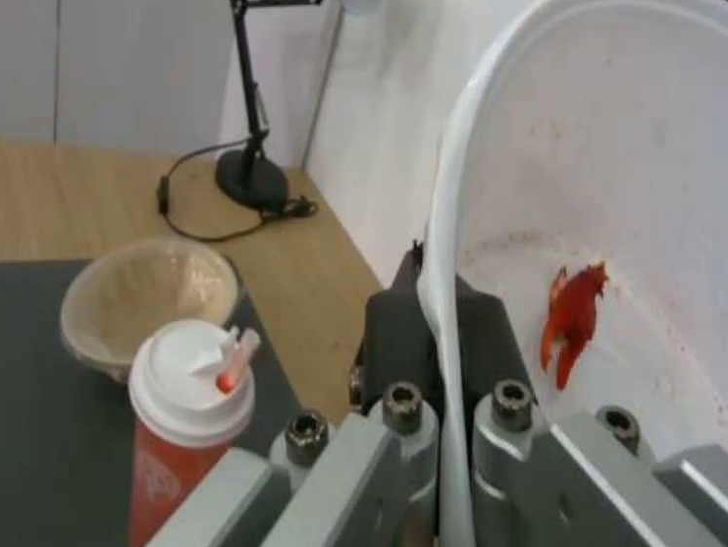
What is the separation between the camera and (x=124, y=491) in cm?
48.1

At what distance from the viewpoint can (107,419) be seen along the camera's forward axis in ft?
1.713

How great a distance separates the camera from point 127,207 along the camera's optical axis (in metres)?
0.762

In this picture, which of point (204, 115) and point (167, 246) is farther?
point (204, 115)

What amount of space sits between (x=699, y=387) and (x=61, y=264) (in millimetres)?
697

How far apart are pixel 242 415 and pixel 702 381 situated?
0.959 ft

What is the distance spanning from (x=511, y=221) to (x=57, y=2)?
1.243 metres

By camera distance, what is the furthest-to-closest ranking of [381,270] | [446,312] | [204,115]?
[204,115], [381,270], [446,312]

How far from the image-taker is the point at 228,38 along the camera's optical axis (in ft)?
4.297

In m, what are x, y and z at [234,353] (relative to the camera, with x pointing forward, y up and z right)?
(0.352, -0.044, -0.094)

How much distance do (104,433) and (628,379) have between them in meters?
0.511

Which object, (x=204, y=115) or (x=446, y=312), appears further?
(x=204, y=115)

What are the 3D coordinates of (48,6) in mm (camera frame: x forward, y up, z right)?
(1076, 442, -695)

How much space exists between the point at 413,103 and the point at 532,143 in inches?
28.65

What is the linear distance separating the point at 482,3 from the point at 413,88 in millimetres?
170

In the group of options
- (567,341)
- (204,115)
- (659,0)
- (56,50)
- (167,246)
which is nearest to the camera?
(659,0)

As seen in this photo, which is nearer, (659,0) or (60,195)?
(659,0)

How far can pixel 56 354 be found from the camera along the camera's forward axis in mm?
552

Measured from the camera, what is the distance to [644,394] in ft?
0.604

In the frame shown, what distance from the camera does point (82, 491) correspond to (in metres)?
0.466

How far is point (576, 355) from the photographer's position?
18.0 cm

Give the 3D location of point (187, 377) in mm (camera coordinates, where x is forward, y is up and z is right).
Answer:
(352, -57, -128)

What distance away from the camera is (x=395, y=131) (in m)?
0.904
